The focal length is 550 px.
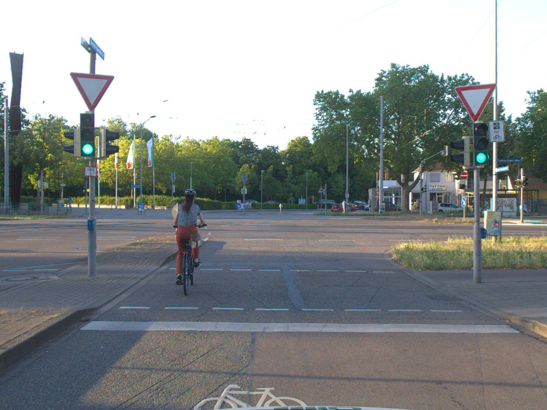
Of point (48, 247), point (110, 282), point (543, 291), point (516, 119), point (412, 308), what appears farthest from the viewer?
point (516, 119)

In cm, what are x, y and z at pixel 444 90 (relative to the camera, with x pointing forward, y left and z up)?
(6363, -1985, 1274)

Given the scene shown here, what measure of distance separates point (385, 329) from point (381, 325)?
7.0 inches

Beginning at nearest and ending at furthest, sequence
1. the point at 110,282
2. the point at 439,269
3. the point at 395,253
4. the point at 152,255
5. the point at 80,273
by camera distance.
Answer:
the point at 110,282 → the point at 80,273 → the point at 439,269 → the point at 152,255 → the point at 395,253

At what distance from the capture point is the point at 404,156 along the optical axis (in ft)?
199

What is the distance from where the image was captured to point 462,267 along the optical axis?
13442mm

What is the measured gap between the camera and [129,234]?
23745mm

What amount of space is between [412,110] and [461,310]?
5497 centimetres

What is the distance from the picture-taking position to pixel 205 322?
733cm

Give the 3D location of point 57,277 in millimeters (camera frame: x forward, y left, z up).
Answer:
(11456, 4417, -1419)

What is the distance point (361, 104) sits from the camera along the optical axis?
207ft

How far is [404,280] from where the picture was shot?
11.6 m

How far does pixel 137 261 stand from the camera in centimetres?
1362

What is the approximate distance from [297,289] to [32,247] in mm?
12140

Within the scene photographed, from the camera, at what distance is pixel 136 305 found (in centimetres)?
859

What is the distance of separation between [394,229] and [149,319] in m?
21.7

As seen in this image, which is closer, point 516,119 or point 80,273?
point 80,273

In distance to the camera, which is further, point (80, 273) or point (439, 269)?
point (439, 269)

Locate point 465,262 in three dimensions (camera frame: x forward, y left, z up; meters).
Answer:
(13.79, -4.85, -1.37)

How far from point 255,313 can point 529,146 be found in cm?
6501

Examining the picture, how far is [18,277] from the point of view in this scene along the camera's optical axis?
11.5m

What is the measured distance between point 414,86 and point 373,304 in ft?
217

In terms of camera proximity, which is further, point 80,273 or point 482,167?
point 482,167
